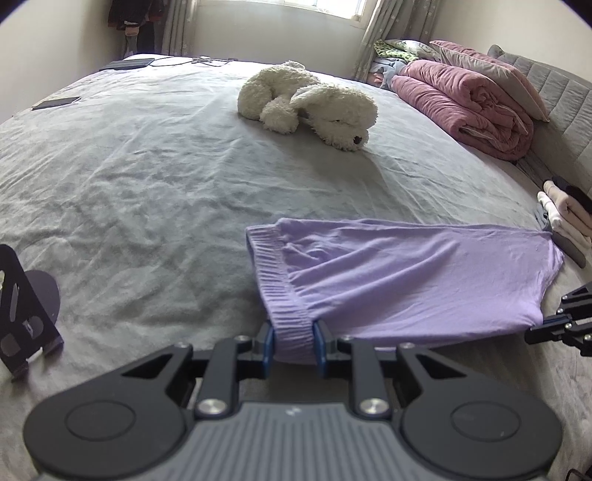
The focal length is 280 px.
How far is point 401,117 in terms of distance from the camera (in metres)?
0.826

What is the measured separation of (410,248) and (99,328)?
11.22 inches

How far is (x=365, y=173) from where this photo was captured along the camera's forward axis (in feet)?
1.300

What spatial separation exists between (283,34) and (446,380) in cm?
258.0

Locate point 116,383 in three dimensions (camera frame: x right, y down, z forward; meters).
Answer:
(-0.050, 0.035, 0.061)

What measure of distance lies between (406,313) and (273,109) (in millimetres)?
395

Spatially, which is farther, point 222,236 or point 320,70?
point 320,70

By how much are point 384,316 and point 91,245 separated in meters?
0.253

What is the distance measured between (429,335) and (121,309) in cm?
22.3

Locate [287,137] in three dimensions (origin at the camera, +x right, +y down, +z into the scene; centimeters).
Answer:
(-0.9, -20.7, 43.1)

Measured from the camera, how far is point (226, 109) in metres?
0.491

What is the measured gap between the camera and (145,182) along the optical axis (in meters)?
0.275

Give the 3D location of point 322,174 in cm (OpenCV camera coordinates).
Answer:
(4.0, -11.6, 36.1)

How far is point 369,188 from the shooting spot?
1.198ft

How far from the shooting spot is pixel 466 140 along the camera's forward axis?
2.751 feet

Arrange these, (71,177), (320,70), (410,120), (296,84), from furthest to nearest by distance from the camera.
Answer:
1. (320,70)
2. (410,120)
3. (296,84)
4. (71,177)

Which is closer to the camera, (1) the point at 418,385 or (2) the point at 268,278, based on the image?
(1) the point at 418,385

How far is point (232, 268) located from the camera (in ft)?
0.706

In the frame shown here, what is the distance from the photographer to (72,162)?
284 mm

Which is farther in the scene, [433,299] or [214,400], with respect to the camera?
[433,299]

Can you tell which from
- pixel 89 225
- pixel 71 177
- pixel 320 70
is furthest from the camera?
pixel 320 70

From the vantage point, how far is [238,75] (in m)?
0.813

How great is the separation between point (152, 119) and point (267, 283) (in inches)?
17.13
